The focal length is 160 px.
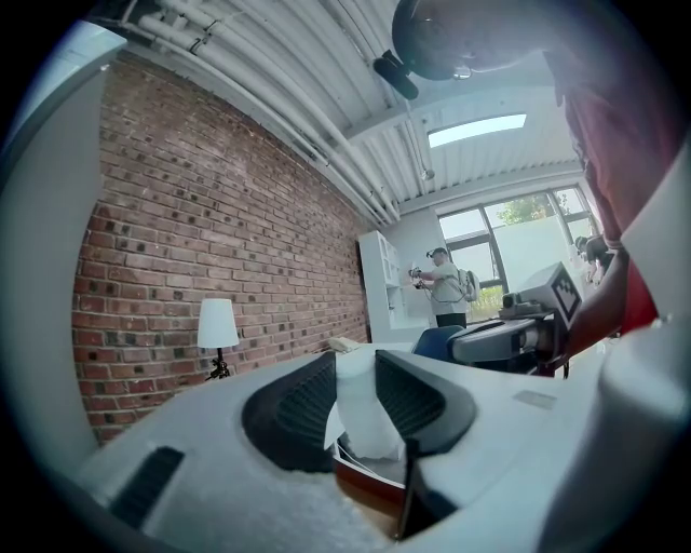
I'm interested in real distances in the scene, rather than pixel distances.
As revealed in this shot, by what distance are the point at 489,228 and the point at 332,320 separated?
3264 mm

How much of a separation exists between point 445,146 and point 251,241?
2.621 m

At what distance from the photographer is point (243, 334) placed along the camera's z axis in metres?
0.726

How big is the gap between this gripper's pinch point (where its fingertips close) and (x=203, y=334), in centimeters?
63.7

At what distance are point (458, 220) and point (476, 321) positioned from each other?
194.5 cm

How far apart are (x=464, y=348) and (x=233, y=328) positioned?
2.329ft

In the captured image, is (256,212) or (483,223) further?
(483,223)

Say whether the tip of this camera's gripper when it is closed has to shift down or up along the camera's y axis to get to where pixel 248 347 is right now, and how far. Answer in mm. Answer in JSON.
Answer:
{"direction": "down", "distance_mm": 315}

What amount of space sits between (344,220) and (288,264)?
1.115m

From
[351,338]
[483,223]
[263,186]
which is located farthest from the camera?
[483,223]

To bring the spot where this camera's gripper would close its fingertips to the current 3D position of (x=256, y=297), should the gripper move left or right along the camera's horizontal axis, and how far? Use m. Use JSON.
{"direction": "left", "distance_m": 0.523}

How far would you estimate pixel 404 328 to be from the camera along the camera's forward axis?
1601mm

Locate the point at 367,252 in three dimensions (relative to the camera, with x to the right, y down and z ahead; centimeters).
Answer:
(22.4, -29.4, 193.9)

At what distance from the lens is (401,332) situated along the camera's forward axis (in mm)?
1612

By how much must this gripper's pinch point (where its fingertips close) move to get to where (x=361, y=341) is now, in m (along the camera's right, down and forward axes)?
(0.126, 0.670, 1.618)

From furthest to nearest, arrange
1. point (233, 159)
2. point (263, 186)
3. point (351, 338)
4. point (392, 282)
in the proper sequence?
point (392, 282), point (351, 338), point (263, 186), point (233, 159)

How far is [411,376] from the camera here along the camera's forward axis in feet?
0.230

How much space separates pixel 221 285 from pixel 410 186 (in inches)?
118.46

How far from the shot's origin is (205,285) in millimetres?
610

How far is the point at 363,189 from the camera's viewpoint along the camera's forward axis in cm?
199.3

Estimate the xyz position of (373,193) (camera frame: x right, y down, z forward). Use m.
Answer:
(0.359, -1.240, 2.274)

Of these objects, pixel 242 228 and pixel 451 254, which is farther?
pixel 451 254

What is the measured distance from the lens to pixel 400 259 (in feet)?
9.774

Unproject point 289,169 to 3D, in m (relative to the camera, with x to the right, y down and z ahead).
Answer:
(-0.521, -0.950, 1.240)

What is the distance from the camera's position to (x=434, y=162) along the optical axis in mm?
2008

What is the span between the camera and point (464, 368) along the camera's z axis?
63 millimetres

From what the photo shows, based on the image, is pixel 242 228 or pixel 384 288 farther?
pixel 384 288
